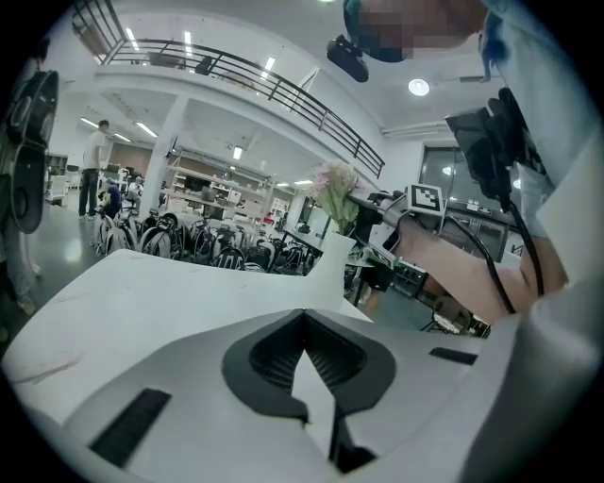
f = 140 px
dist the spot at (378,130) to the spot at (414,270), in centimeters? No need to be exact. 437cm
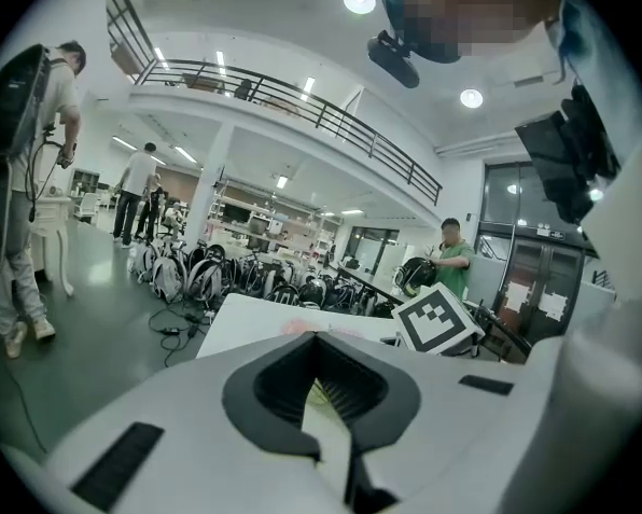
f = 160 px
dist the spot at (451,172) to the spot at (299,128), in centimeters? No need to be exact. 424cm
